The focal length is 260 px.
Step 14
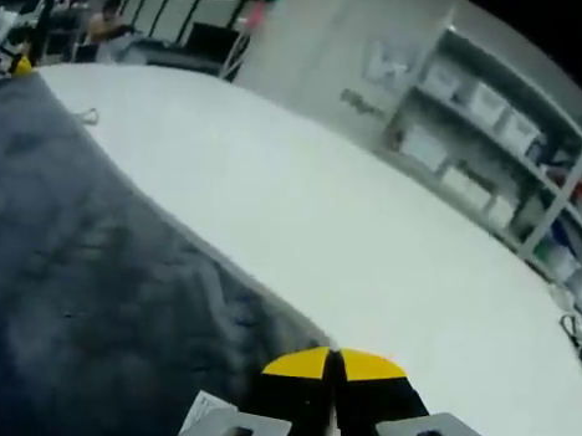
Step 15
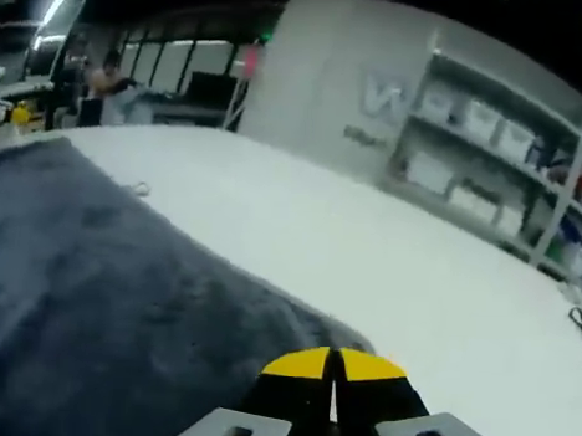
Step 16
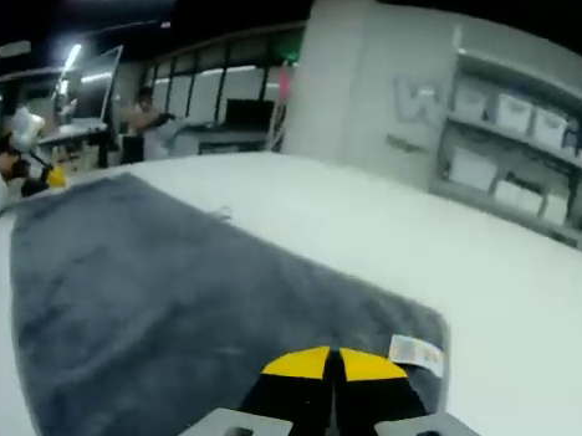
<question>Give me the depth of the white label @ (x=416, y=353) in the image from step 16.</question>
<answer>The camera is 17.5 centimetres from the white label @ (x=416, y=353) in the image from step 16.</answer>
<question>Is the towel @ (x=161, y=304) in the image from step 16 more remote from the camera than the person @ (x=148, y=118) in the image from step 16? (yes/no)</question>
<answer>no</answer>
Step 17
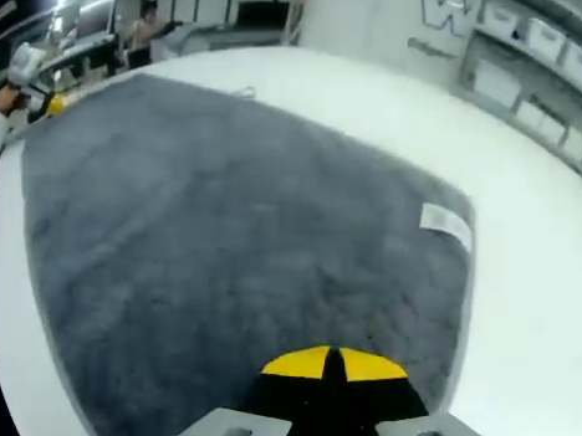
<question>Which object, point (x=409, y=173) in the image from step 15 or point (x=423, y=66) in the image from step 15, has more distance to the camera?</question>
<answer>That's point (x=409, y=173) in the image from step 15.</answer>
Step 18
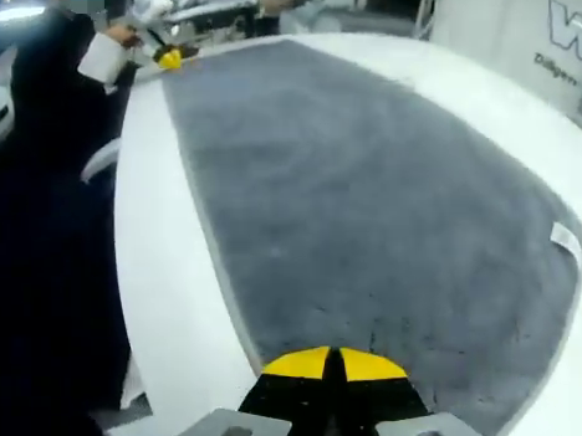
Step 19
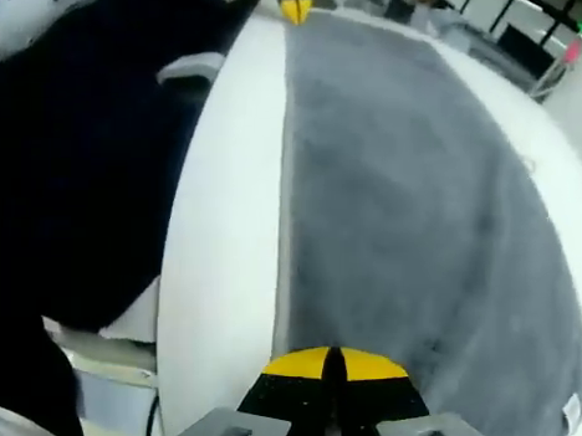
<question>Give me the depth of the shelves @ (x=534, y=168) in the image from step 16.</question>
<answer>The depth is 165.8 centimetres.</answer>
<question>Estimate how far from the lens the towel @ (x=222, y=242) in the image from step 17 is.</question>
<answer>Maybe 15.4 centimetres.</answer>
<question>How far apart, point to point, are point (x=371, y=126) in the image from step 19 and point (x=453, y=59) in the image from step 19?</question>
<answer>Straight line: 50.2 centimetres.</answer>
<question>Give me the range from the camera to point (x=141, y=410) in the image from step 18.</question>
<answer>I'd estimate 16.4 centimetres.</answer>
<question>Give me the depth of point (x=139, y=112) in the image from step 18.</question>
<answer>Roughly 31.3 centimetres.</answer>
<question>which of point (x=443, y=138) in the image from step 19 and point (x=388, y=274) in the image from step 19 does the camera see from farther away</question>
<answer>It's point (x=443, y=138) in the image from step 19.</answer>
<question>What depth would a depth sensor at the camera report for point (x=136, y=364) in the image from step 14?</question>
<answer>The depth is 7.9 centimetres.</answer>
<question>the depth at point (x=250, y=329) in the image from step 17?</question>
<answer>Around 11.6 centimetres.</answer>
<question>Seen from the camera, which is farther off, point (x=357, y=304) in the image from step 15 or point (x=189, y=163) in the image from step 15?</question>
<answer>That's point (x=189, y=163) in the image from step 15.</answer>
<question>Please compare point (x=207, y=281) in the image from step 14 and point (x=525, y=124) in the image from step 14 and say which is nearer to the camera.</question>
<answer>Point (x=207, y=281) in the image from step 14, by the look of it.</answer>
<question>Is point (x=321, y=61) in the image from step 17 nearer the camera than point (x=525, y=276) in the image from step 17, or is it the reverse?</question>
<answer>That's point (x=525, y=276) in the image from step 17.</answer>
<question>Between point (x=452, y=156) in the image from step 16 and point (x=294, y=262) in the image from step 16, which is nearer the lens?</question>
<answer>Closer: point (x=294, y=262) in the image from step 16</answer>
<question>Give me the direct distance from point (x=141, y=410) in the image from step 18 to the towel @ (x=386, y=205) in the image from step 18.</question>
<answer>Around 27.6 centimetres.</answer>
